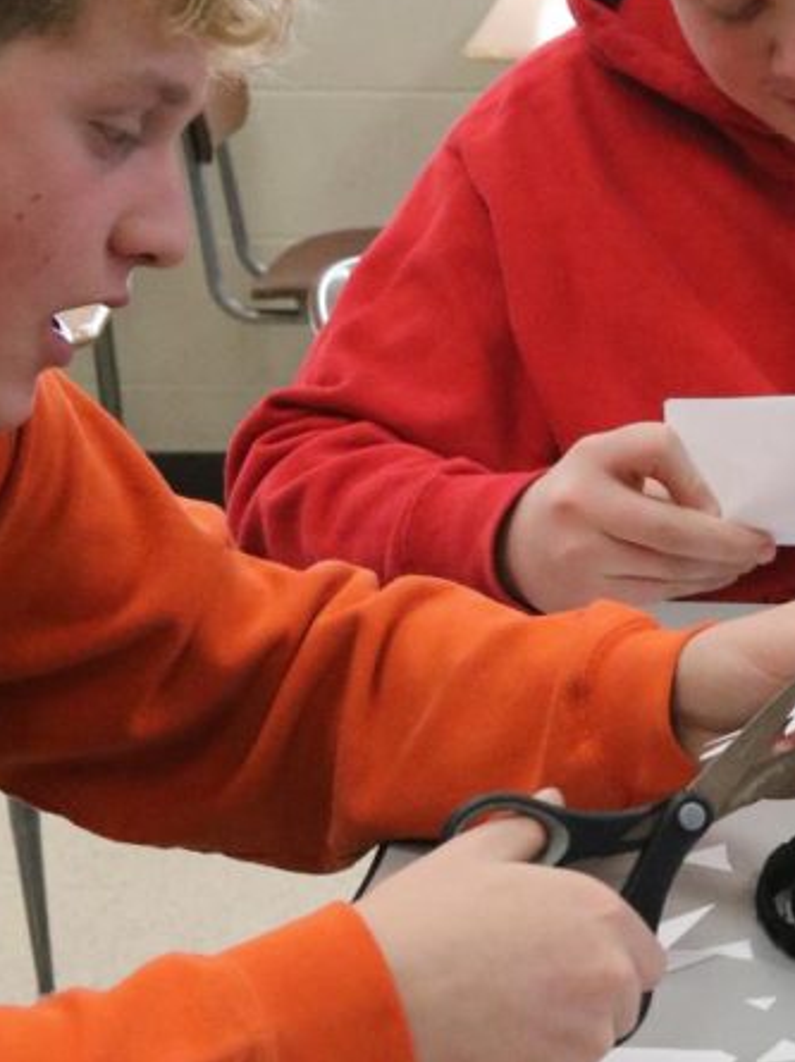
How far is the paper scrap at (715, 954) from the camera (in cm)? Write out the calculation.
Opposite edges: (667, 960), (752, 947)
Physical size ~ 3.4 cm
Apparent size = sqrt((752 - 667)**2 + (960 - 947)**2) = 86 px
Focal length ~ 3050 px
Distance = focal length * physical size / apparent size = 3050 * 3.4 / 86 = 120.6 cm
